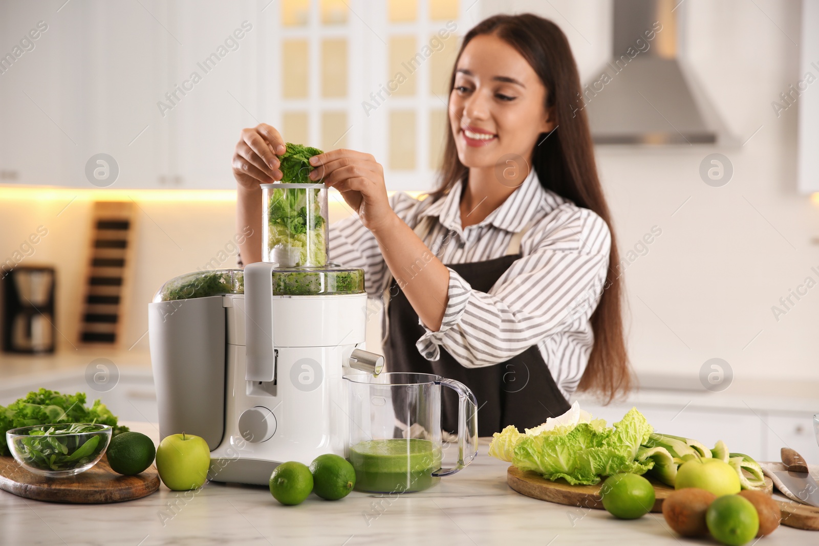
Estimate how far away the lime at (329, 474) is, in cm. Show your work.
Edges: (312, 475), (355, 475)
Actual size ≈ 5.1 cm
Size in pixels = 355 - 312 = 43 px
Focal length ≈ 720 px
Depth = focal length · actual size / size in pixels = 720 · 5.1 / 43 = 85.4 cm
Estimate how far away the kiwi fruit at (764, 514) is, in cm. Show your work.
Edges: (749, 489), (767, 534)
Actual size ≈ 5.0 cm
Size in pixels = √((767 - 749)² + (534 - 489)²) = 48 px
Depth = focal length · actual size / size in pixels = 720 · 5.0 / 48 = 75.0 cm
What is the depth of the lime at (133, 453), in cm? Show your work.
Edges: (106, 453), (155, 453)
Actual size ≈ 6.2 cm
Size in pixels = 155 - 106 = 49 px
Depth = focal length · actual size / size in pixels = 720 · 6.2 / 49 = 91.1 cm
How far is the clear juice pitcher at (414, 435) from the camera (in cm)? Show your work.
Edges: (349, 432), (477, 432)
Actual size ≈ 15.6 cm
Size in pixels = 477 - 349 = 128 px
Depth = focal length · actual size / size in pixels = 720 · 15.6 / 128 = 87.8 cm
